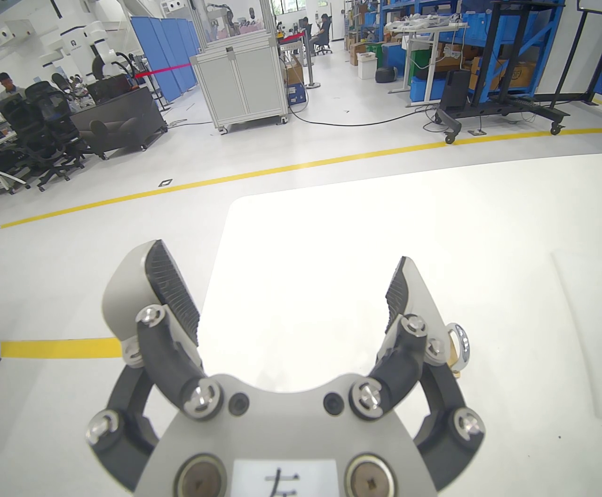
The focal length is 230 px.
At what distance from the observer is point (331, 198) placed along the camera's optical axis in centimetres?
43.0

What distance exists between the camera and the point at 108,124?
2.787 metres

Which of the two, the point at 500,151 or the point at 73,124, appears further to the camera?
the point at 73,124

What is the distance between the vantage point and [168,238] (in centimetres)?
155.8

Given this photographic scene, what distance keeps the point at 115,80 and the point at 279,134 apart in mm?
2405

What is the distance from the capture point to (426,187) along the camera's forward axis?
0.406m

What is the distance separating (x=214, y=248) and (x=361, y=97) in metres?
2.952

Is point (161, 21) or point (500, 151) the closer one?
point (500, 151)

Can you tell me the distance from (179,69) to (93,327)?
6.997 meters

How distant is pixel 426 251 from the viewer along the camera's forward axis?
12.23 inches

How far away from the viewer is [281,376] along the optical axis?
0.238 metres

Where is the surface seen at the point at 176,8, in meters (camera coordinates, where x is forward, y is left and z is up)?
(5.518, 3.172, 6.492)

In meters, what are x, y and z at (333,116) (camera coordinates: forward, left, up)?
(2.641, -0.478, 1.570)

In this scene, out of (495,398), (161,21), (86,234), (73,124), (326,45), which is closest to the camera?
(495,398)

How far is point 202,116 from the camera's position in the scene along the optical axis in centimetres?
368.5

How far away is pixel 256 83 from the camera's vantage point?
2.482 metres

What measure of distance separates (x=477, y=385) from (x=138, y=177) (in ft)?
9.875
